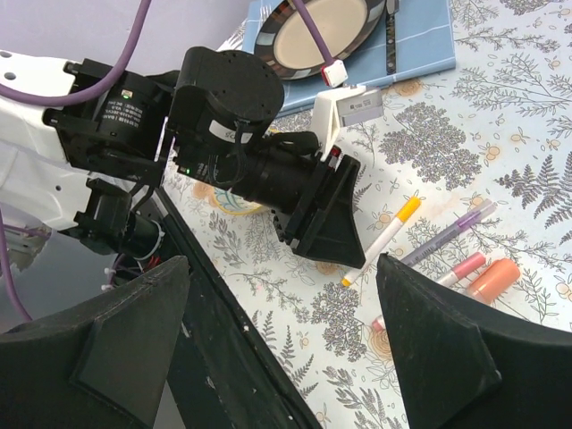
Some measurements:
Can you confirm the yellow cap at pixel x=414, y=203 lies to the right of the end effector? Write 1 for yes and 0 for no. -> 1
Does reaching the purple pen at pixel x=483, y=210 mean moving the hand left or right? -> Right
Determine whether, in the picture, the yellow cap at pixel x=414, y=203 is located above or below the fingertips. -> Above
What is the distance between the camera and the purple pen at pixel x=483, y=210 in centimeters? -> 34.2 cm
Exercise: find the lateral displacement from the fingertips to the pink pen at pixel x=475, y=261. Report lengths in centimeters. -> 17.8 cm right
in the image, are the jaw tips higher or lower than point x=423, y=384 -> Higher
